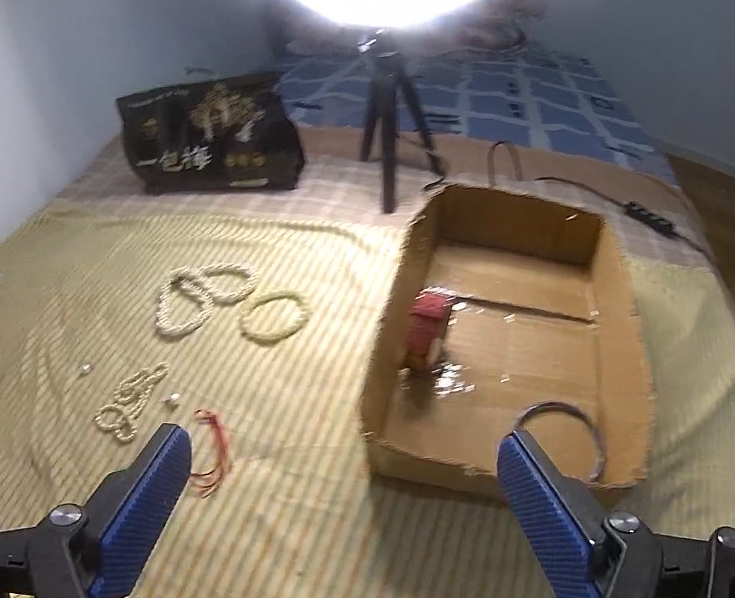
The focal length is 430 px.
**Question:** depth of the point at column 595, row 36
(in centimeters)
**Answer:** approximately 123.9 centimeters

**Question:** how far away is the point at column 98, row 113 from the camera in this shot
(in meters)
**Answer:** approximately 0.617 meters

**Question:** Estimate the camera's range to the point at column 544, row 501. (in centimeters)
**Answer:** approximately 8.0 centimeters

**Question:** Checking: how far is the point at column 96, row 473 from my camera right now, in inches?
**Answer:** approximately 10.0 inches

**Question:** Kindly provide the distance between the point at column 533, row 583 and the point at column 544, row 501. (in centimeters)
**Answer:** approximately 18.4 centimeters

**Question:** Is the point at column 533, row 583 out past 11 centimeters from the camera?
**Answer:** yes

